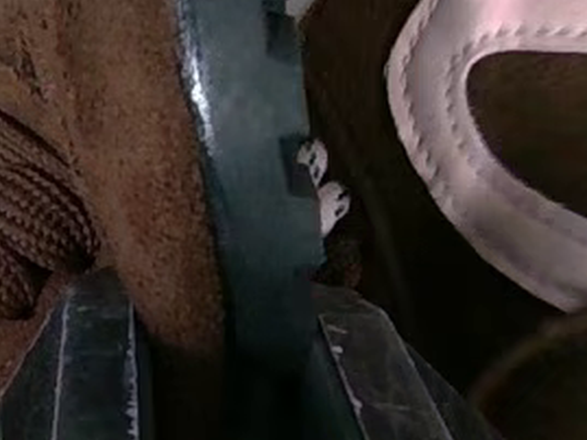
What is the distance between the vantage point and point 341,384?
7.6 cm

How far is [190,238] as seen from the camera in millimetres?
78

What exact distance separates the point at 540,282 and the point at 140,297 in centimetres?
6.4

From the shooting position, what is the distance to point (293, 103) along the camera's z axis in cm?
8.2

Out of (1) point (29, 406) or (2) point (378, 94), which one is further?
(2) point (378, 94)

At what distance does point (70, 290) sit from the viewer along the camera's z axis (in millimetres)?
89

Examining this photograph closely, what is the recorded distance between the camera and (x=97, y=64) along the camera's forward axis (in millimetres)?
81

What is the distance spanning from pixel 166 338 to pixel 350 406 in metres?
0.019

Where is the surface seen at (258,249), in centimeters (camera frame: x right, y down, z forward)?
(-0.3, 0.3, 7.9)

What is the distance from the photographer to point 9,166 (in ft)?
0.359

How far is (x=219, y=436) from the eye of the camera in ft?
0.276

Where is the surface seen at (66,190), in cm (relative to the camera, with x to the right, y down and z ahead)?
(-2.9, -0.4, 10.8)

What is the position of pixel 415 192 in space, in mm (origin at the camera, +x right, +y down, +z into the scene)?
(17, -4, 133)

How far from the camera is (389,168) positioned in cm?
13.4

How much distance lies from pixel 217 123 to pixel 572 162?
2.57 inches

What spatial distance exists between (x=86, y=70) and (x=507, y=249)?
0.069 m

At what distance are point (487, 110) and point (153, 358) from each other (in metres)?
0.070

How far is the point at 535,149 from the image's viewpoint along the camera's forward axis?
0.419ft
